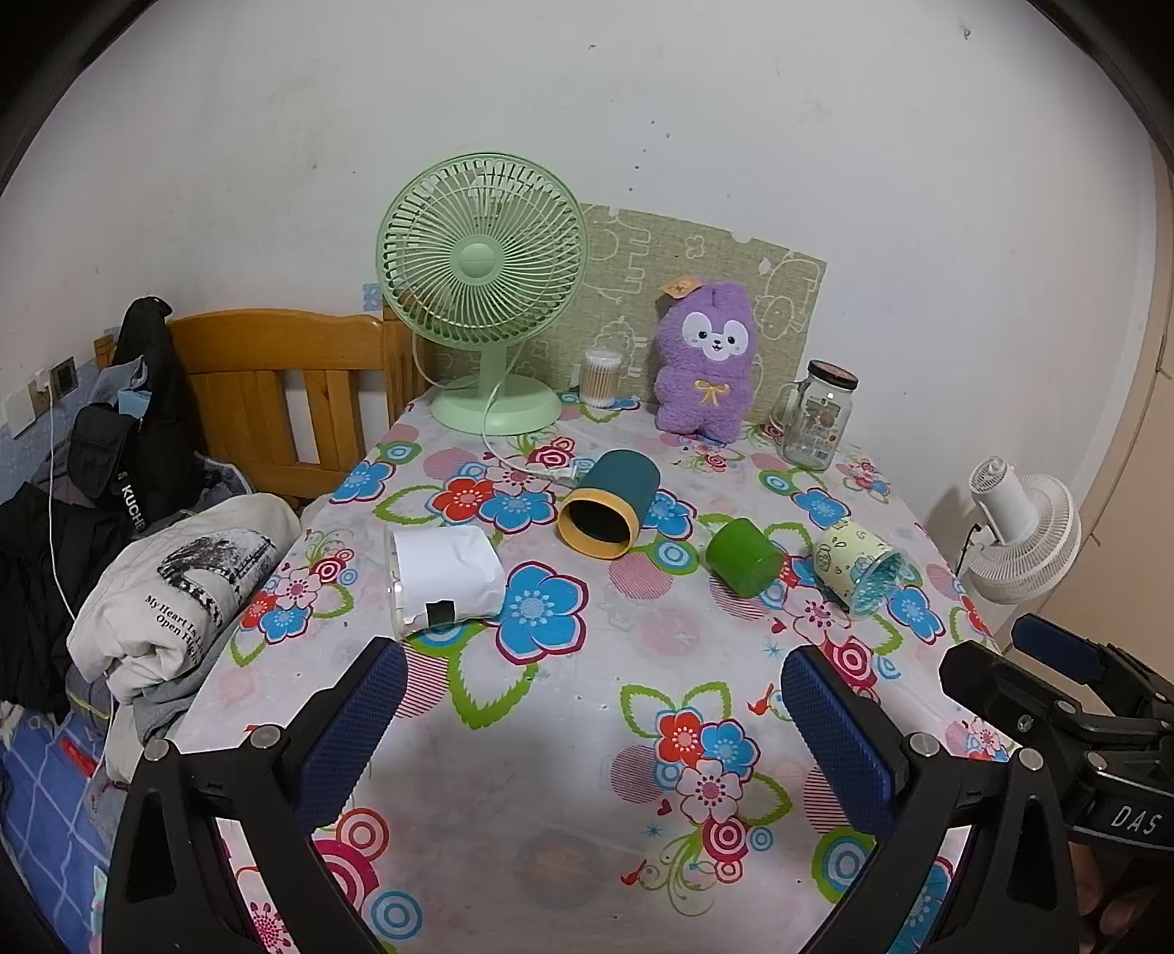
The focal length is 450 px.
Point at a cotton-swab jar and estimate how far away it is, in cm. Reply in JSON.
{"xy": [601, 365], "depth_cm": 60.6}
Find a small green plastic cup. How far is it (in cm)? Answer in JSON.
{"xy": [739, 555], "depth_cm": 34.3}
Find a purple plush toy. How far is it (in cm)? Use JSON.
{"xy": [706, 339], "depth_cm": 54.5}
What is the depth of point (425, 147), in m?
0.45
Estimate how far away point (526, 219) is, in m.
0.36
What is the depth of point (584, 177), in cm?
49.2
